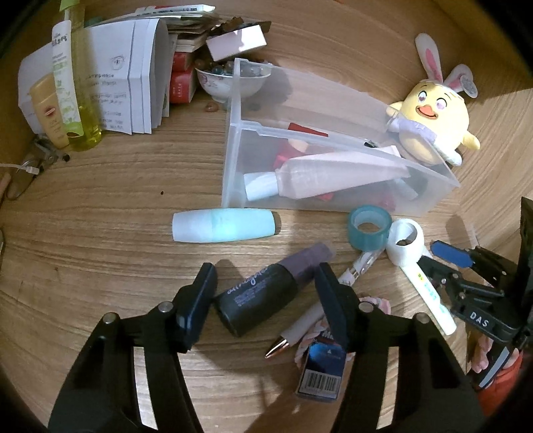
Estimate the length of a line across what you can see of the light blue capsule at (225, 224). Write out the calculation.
Actual size ≈ 2.3 cm
Edge pixels: (225, 208), (226, 242)
Apparent size = sqrt((226 - 225)^2 + (242 - 208)^2) = 34 px
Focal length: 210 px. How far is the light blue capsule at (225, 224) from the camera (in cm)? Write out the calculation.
Distance from the camera = focal length * actual size / apparent size = 210 * 2.3 / 34 = 14.2 cm
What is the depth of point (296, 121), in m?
0.26
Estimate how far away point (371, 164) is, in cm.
12.9
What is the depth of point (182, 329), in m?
0.06
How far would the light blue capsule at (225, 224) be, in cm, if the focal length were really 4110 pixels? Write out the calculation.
Distance from the camera = focal length * actual size / apparent size = 4110 * 2.3 / 34 = 278.0 cm
